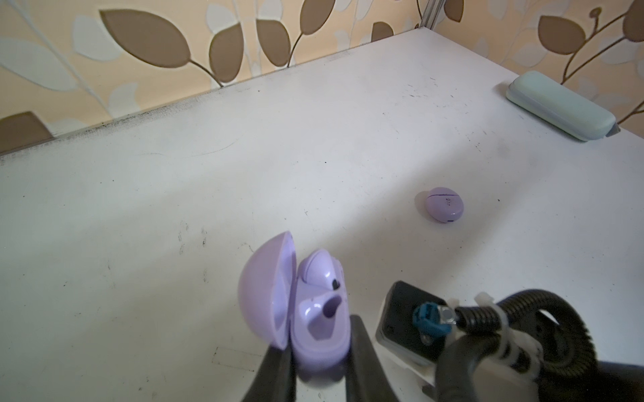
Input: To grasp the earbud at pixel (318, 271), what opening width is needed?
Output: 14 mm
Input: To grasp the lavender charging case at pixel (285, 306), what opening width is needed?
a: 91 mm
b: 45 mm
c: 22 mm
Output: b: 45 mm
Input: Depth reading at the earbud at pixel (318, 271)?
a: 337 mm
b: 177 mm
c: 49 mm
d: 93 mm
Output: d: 93 mm
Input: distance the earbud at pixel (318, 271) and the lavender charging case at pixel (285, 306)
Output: 20 mm
